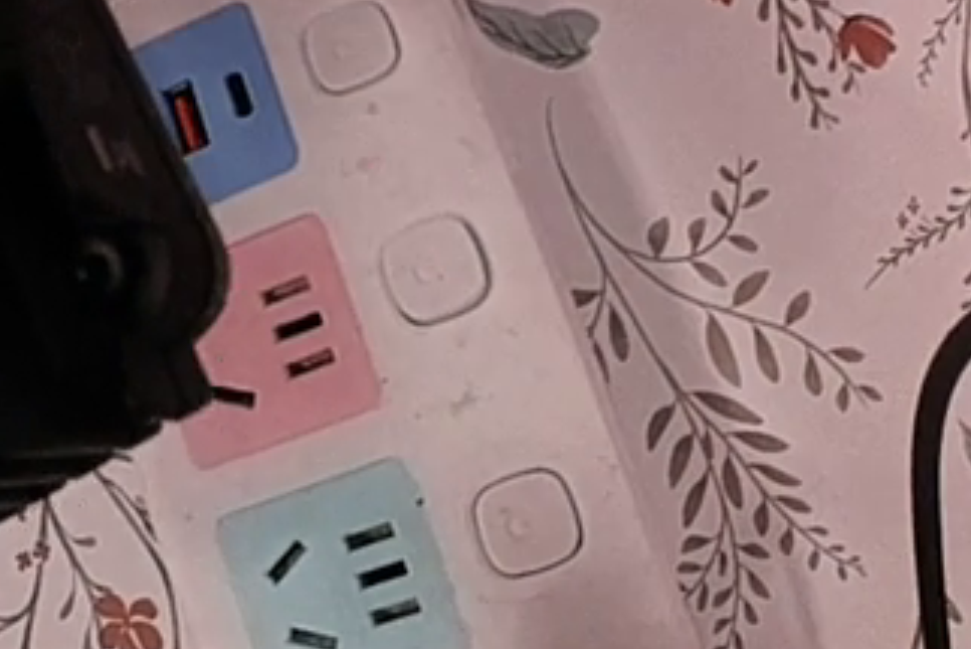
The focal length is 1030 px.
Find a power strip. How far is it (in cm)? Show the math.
Pixel: (399, 511)
Edge pixels: (184, 615), (616, 451)
Span in the image = √((616 − 184)² + (615 − 451)²) = 462 px
Actual span ≈ 7.4 cm
Depth = focal length × actual span / span in the image = 1030 × 7.4 / 462 = 16.5 cm
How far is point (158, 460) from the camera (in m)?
0.167
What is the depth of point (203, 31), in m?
0.176
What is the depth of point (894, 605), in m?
0.166
